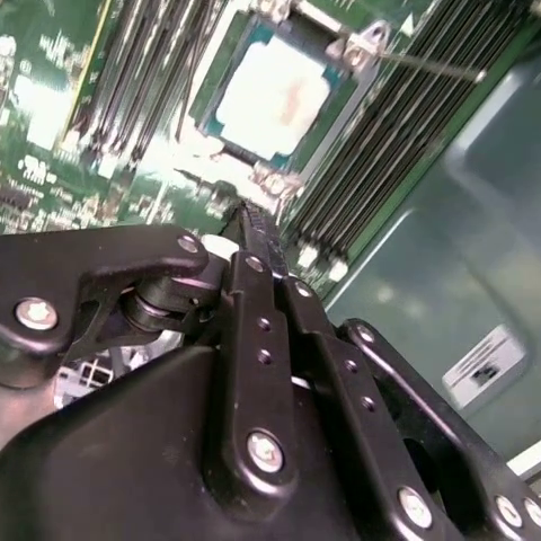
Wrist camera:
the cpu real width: 4.4 centimeters
